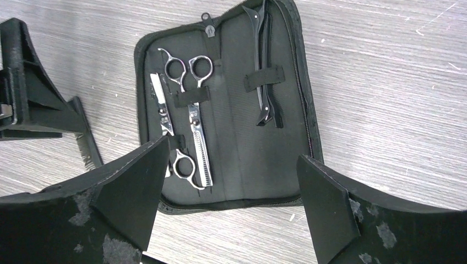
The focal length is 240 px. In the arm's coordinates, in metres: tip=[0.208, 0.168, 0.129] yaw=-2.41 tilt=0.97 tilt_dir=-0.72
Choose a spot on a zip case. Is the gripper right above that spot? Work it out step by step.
Zip case: pixel (256, 137)
Where the gripper would land: (249, 156)
Offset right in the image ~ 0.009 m
Offset up in the image ~ 0.020 m
Image right, in the arm's axes = (cos(yaw), sin(yaw)) = (cos(-2.41), sin(-2.41)) = (-0.744, -0.668)
Image up, in the arm's axes = (-sin(yaw), cos(yaw)) = (0.668, -0.744)
Move = offset right * image right + offset up * image up = 0.009 * (-0.744, -0.668) + 0.020 * (0.668, -0.744) = (0.007, -0.021) m
Goal = tip + move = (0.208, 0.168) + (0.007, -0.021) = (0.215, 0.147) m
Distance to move = sqrt(0.007**2 + (-0.021)**2) = 0.022 m
Lined up (within 0.02 m)? 0.022 >= 0.02, so no
